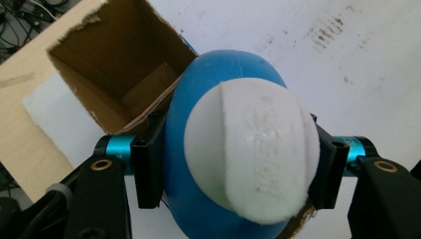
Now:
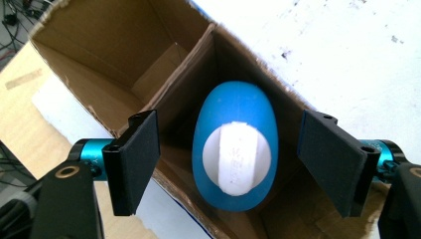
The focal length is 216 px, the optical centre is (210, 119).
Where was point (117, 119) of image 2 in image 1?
[111, 124]
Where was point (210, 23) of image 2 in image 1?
[196, 56]
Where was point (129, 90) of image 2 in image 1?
[119, 100]
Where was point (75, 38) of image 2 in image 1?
[82, 53]
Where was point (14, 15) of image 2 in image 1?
[2, 14]
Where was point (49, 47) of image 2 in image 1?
[59, 59]
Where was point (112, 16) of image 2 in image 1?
[115, 38]
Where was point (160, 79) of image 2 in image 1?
[148, 93]
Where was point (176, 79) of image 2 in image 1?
[165, 96]
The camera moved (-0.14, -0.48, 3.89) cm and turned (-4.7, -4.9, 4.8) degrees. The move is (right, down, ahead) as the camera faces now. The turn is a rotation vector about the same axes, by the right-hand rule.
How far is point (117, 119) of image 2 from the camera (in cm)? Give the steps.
Match in image 1: (111, 124)
Lens distortion: small
With the camera's turn undone = (111, 124) rotated by (4.7, 4.9, -4.8) degrees = (133, 114)
Shift in x = 133 - 117 = 16 px
Pixels from centre = 133 - 210 = -77 px
Depth = (focal length * move right - pixels from centre * move ahead) / shift = (216 * (-0.14) - (-77) * 3.89) / 16 = (-30.24 - (-299.53)) / 16 = 269.29 / 16 = 16.8 cm
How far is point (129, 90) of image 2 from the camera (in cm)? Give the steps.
Match in image 1: (119, 100)
Lens distortion: small
With the camera's turn undone = (119, 100) rotated by (4.7, 4.9, -4.8) degrees = (137, 90)
Shift in x = 137 - 129 = 8 px, too small to triangulate
Depth ≈ 29.9 cm
